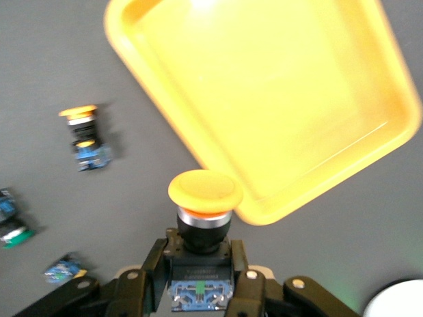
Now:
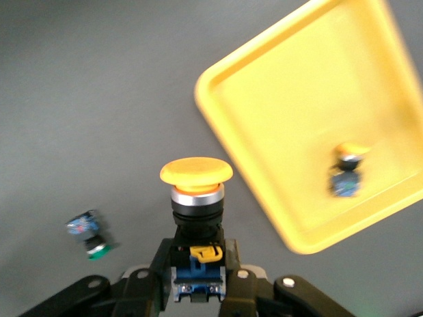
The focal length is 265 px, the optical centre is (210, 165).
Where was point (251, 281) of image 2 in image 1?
on the gripper
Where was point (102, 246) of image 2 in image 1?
[20, 230]
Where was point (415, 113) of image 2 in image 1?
[380, 45]
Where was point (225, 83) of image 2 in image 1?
[148, 16]
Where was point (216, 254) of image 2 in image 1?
moved
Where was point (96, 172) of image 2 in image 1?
[2, 140]
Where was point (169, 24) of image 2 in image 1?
out of view
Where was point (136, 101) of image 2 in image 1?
[39, 45]
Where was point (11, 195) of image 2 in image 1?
out of view
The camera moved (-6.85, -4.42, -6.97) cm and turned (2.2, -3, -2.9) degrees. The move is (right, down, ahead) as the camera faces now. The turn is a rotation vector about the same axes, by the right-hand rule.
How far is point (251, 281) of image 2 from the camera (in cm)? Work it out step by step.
Same point in image 1: it moves with the camera, so can't triangulate
Estimated depth ≈ 11.2 cm
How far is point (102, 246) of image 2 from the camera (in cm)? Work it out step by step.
Same point in image 1: (20, 230)
Lens distortion: small
Without the rotation = (20, 230) rotated by (-2.2, 3, 2.9) degrees = (35, 229)
Disparity in x = 35 - 102 = -67 px
Pixels from centre = 35 - 210 = -175 px
Depth = (focal length × move right - pixels from centre × move ahead) / disparity = (265 × (-6.85) - (-175) × (-6.97)) / (-67) = (-1815.25 - 1219.75) / (-67) = -3035 / (-67) = 45.3 cm
